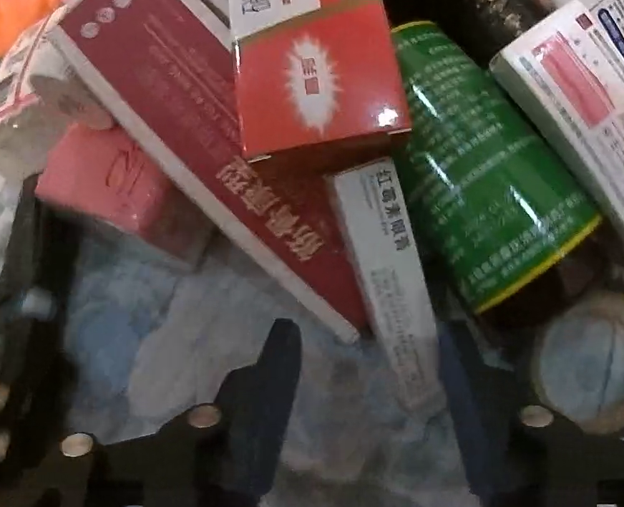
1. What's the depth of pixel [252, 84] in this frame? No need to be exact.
Roughly 10 cm from the viewpoint.
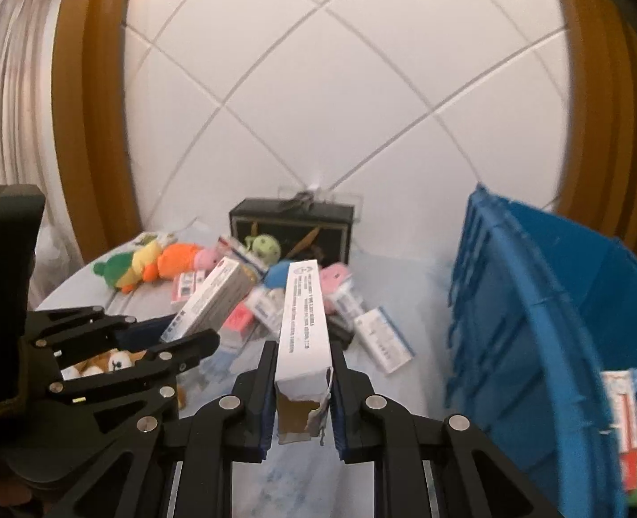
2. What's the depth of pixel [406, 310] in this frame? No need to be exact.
Roughly 60 cm from the viewpoint.
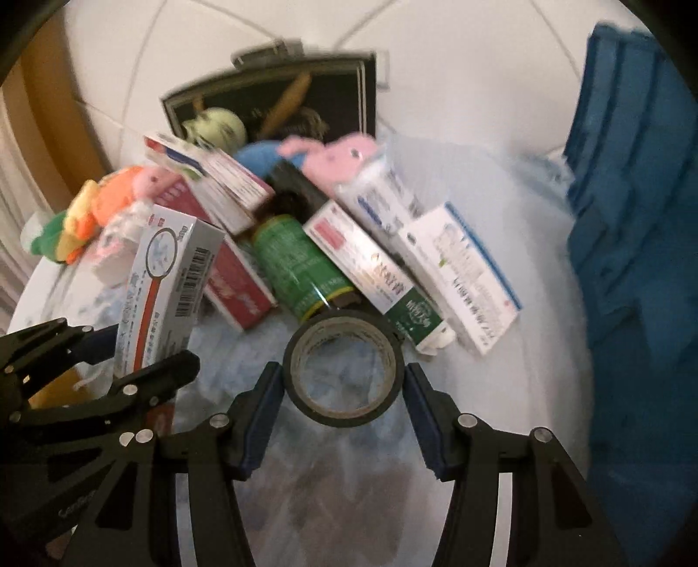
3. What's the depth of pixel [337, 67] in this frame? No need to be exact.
Roughly 20 cm from the viewpoint.
